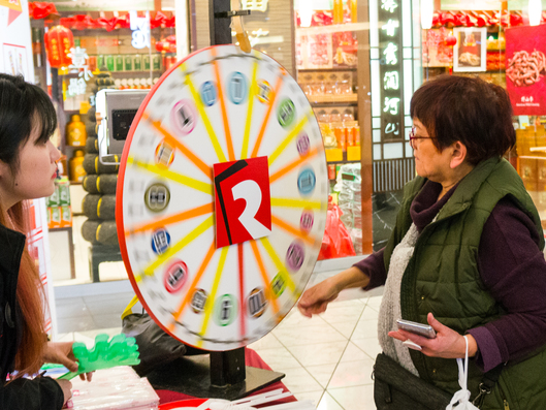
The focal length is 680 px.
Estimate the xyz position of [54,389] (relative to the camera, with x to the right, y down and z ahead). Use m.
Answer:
(-0.39, 0.33, 1.24)

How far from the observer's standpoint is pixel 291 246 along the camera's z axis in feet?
4.71

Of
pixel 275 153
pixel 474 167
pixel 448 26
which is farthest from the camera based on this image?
pixel 448 26

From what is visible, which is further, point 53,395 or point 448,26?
point 448,26

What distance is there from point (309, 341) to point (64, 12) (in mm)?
4140

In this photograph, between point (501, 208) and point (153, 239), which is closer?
point (153, 239)

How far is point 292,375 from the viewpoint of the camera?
3.86m

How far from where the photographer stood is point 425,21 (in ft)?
23.9

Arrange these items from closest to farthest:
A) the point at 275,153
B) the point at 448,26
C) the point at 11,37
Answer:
the point at 275,153, the point at 11,37, the point at 448,26

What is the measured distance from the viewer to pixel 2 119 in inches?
49.7

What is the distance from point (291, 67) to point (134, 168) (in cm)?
473

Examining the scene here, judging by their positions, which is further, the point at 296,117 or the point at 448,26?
the point at 448,26

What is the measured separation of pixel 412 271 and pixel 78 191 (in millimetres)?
5614

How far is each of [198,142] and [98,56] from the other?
18.9 ft

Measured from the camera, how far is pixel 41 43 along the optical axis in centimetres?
644

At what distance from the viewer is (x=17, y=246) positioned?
1.19 m

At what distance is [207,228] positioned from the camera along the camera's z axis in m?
1.24

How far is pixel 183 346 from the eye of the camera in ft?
5.74

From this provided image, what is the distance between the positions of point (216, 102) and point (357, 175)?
5309 mm

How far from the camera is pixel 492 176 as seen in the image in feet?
5.14

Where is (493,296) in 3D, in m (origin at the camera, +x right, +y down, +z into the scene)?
(0.50, 0.21, 1.54)

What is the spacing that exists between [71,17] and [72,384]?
5.69m

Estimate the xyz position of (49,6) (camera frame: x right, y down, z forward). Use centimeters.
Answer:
(-207, -183, 640)
